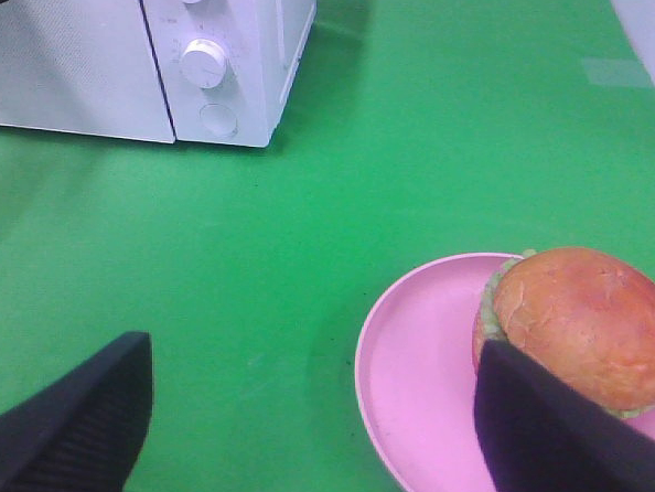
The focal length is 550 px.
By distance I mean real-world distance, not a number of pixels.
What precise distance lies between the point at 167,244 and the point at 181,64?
0.486 feet

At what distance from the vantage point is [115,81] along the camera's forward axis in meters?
0.483

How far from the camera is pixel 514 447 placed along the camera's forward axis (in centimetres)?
10.2

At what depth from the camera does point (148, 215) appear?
19.12 inches

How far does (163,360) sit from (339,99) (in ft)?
1.111

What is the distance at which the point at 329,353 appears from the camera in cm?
39.8

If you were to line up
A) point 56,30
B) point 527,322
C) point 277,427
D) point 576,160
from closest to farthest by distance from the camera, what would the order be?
point 527,322, point 277,427, point 56,30, point 576,160

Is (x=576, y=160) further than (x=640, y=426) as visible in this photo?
Yes

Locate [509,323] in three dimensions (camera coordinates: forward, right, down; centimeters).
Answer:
(31.6, 10.3, 4.4)

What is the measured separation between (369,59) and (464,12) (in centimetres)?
16.7

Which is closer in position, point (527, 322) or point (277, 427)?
point (527, 322)

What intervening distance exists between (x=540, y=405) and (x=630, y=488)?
2.4 cm

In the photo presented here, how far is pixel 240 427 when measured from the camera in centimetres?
36.4

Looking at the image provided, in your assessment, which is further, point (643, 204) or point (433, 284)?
point (643, 204)

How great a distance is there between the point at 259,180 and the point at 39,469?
17.88 inches

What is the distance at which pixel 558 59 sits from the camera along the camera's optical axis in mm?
644

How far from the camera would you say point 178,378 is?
38.6cm

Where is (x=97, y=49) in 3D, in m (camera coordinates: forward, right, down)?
(0.461, -0.193, -0.166)

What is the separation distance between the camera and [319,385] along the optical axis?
0.383m

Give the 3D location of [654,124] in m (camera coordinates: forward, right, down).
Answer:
(0.566, 0.331, -0.124)

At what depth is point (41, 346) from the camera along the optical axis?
40.1 cm

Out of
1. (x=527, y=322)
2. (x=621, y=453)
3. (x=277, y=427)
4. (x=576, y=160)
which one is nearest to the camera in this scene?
(x=621, y=453)

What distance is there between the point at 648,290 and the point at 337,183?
275 millimetres
